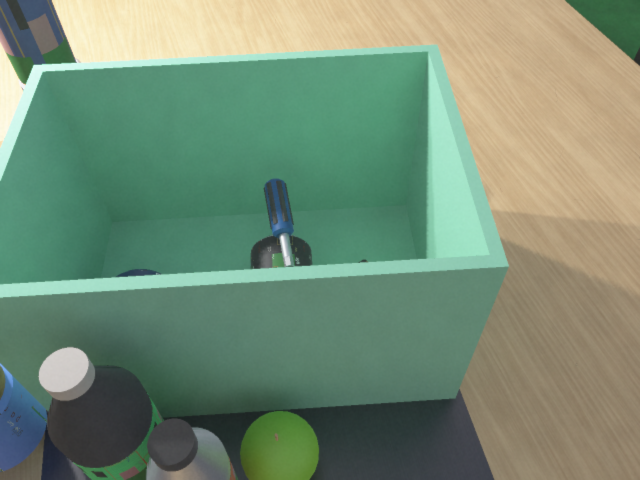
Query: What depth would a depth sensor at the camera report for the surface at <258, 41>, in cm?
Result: 95.0 centimetres
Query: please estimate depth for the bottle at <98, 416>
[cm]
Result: 38.1 centimetres
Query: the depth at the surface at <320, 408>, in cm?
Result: 56.2 centimetres
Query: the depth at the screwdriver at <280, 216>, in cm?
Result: 58.7 centimetres
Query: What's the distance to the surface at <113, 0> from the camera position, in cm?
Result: 103.6 centimetres
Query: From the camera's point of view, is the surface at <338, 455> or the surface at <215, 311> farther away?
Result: The surface at <338, 455>
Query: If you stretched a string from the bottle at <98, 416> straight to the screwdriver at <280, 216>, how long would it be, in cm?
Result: 27.0 centimetres
